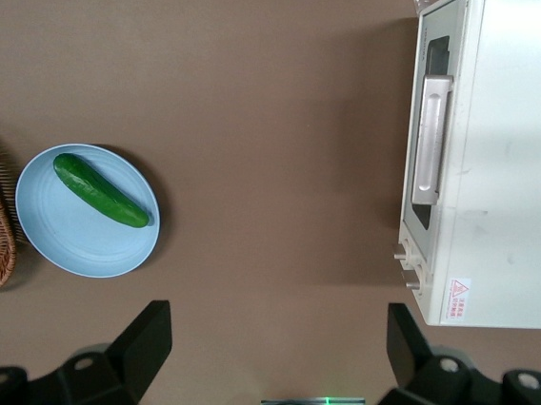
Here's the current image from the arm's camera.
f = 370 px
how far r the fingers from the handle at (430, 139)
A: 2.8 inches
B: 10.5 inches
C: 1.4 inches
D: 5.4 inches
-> B
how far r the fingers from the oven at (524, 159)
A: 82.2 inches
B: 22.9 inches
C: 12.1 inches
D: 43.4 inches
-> C
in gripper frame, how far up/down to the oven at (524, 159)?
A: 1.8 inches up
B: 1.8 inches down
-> A
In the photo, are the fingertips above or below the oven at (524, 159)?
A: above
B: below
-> B
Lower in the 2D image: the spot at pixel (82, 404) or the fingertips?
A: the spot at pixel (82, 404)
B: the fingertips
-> A
